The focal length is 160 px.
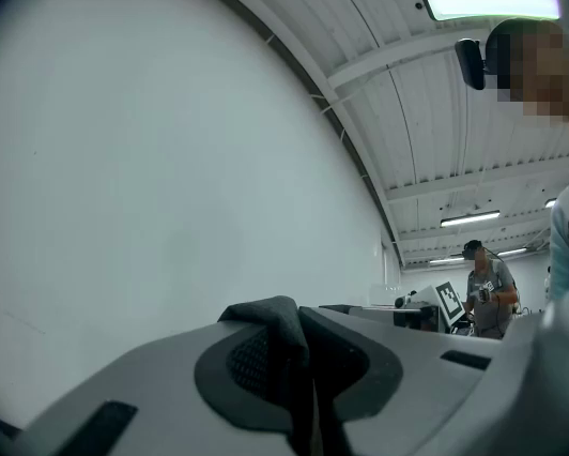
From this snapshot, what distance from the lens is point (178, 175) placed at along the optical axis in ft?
1.248

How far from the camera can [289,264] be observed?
66.1 centimetres

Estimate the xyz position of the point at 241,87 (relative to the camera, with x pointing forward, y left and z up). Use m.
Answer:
(0.592, 0.206, 0.643)

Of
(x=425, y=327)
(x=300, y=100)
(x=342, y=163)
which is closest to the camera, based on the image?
(x=425, y=327)

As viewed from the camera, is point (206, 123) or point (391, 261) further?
point (391, 261)

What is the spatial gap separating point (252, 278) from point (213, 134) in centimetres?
49.8

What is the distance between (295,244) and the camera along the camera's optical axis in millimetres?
719

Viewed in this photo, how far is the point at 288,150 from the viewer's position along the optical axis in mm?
798

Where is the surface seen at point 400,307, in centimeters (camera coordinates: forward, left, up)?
(20.5, -18.3, -12.8)

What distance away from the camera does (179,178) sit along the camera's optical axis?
15.09 inches

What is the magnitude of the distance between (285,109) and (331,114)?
29.13 inches

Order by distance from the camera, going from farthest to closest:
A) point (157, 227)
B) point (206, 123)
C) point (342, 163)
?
point (342, 163) → point (206, 123) → point (157, 227)

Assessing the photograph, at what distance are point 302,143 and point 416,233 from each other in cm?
383.7

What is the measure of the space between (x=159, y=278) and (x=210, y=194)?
0.861ft

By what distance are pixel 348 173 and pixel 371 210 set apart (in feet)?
3.178

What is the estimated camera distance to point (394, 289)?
3.402 ft

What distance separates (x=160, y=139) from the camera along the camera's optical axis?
1.136ft

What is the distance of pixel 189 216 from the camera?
1.297ft

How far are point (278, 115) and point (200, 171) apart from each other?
24.10 inches

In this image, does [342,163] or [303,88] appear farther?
[342,163]

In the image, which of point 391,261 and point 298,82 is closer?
point 298,82

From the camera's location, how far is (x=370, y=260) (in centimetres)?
175.2

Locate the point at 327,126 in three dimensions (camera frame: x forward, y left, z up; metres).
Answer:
(1.348, -0.400, 0.961)
